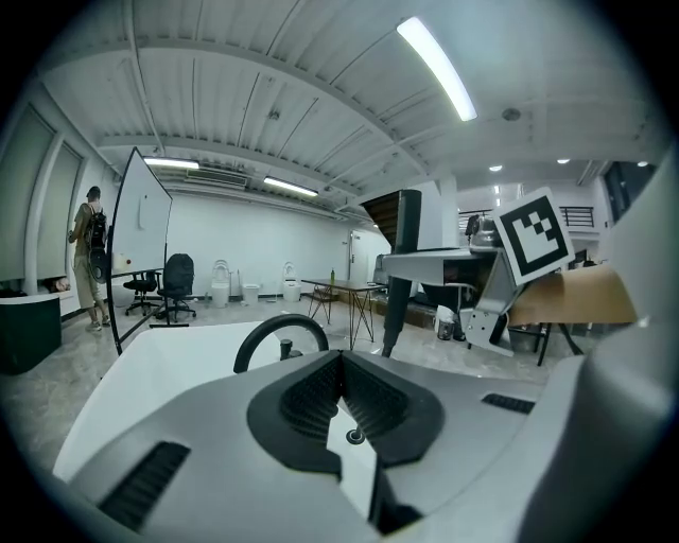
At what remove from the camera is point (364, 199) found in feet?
12.658

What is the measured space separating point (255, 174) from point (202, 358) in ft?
12.577

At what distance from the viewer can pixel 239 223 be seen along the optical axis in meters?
3.670

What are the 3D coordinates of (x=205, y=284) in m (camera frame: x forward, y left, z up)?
(3.267, 3.215, -0.335)

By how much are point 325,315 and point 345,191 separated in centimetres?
284.0

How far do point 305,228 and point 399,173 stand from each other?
302.8 cm

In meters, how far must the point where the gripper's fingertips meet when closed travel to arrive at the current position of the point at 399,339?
2.437

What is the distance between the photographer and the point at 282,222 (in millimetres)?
4352

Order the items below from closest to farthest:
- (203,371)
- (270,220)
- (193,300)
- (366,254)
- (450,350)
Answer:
(203,371) < (450,350) < (193,300) < (270,220) < (366,254)

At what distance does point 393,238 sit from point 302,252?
9.139ft

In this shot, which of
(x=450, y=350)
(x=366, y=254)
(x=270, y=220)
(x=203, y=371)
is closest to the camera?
(x=203, y=371)

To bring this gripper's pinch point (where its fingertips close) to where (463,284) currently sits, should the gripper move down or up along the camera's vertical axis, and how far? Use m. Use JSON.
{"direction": "up", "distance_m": 0.040}

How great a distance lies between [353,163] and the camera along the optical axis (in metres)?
2.771

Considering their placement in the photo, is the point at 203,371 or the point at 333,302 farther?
the point at 333,302

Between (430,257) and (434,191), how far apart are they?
384.3 centimetres

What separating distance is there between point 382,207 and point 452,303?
174.24 inches

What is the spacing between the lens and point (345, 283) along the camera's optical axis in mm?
2182

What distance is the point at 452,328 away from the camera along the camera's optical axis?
2020 millimetres

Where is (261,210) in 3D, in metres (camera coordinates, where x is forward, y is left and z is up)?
(3.980, 2.058, 1.647)

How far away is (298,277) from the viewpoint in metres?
4.740

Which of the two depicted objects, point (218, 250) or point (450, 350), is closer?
point (450, 350)

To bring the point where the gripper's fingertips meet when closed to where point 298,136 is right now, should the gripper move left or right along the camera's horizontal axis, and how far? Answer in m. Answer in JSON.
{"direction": "left", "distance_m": 0.617}

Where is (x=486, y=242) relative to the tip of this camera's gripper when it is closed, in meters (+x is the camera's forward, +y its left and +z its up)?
(0.009, -0.133, 0.081)

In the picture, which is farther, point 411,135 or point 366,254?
point 366,254

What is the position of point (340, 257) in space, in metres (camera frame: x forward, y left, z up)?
(5.553, -0.091, 0.483)

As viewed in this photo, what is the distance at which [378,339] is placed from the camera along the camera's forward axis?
83.89 inches

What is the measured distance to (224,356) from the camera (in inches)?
23.30
